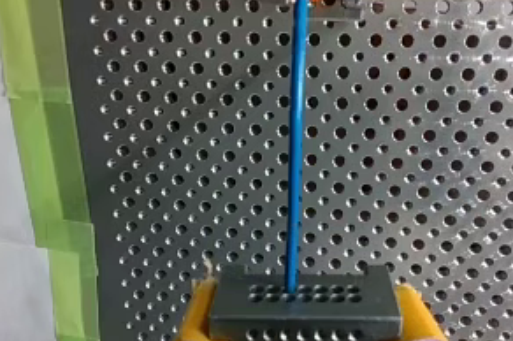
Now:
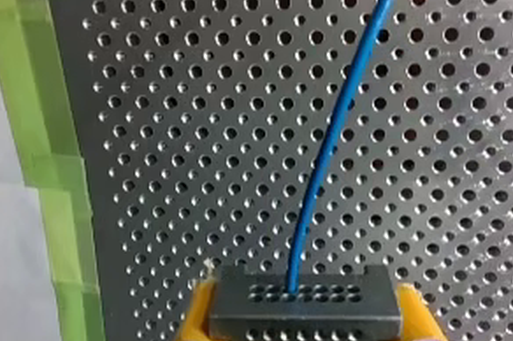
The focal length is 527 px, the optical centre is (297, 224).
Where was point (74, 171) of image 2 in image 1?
[84, 236]
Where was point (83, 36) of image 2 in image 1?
[100, 118]
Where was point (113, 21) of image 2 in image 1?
[128, 108]
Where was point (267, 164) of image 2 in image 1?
[263, 236]
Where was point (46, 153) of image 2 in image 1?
[59, 220]
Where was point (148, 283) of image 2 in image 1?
[146, 338]
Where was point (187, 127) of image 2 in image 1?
[190, 201]
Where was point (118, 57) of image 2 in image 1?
[131, 138]
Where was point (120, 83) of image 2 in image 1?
[131, 160]
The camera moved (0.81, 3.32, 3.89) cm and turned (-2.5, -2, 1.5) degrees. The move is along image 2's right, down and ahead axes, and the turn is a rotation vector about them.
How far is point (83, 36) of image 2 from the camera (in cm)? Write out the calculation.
Match in image 1: (100, 118)
Lens distortion: small
With the camera's turn undone = (100, 118) rotated by (2.5, 2, -1.5) degrees = (116, 100)
Parallax in y = 100 - 36 = 64 px
Pixels from centre = 100 - 224 = -124 px
Depth = (focal length · move down - pixels from centre · move ahead) / parallax = (527 · 3.32 - (-124) · 3.89) / 64 = (1749.64 - (-482.36)) / 64 = 2232 / 64 = 34.9 cm
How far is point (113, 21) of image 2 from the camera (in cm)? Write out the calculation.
Match in image 1: (128, 108)
Lens distortion: small
With the camera's turn undone = (128, 108) rotated by (2.5, 2, -1.5) degrees = (143, 89)
Parallax in y = 89 - 21 = 68 px
Pixels from centre = 89 - 224 = -135 px
Depth = (focal length · move down - pixels from centre · move ahead) / parallax = (527 · 3.32 - (-135) · 3.89) / 68 = (1749.64 - (-525.15)) / 68 = 2274.79 / 68 = 33.5 cm
